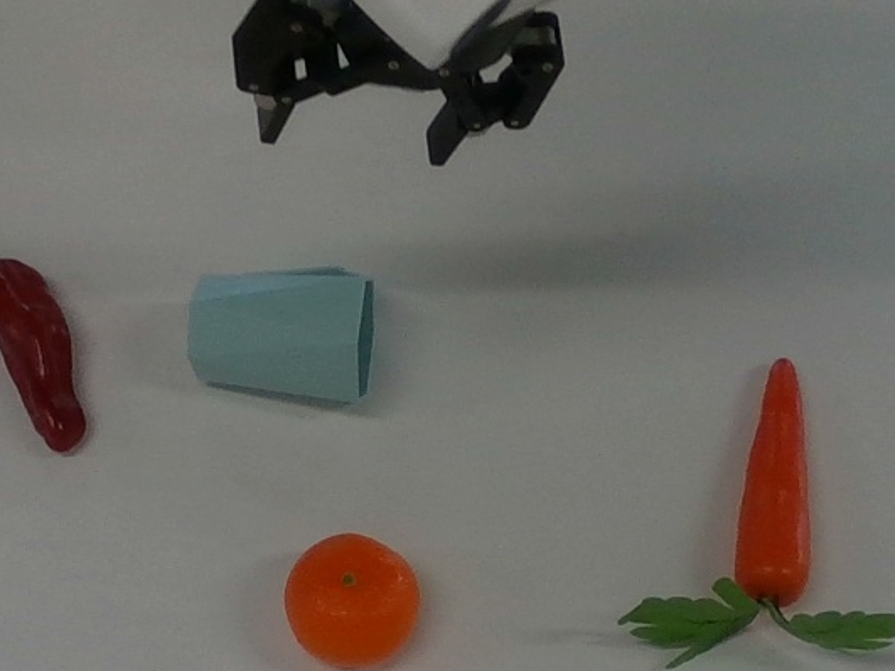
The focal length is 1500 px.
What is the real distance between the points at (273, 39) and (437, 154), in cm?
13.3
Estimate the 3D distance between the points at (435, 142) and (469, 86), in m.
0.069
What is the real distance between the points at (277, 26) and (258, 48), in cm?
2.0
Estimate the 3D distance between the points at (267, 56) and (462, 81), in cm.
9.3
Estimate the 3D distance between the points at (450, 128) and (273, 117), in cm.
9.3
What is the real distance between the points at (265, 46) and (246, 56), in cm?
2.6
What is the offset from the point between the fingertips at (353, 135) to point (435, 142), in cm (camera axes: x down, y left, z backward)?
0.1, -4.3, -0.9
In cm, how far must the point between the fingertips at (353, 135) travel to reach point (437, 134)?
4.4
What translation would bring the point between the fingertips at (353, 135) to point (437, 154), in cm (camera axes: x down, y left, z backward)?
0.8, -4.4, -0.5
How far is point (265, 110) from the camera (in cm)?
73.7
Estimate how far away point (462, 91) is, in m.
0.718
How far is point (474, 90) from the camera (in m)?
0.730
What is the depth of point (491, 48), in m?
0.658
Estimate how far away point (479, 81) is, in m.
0.754
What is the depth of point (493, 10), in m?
0.599
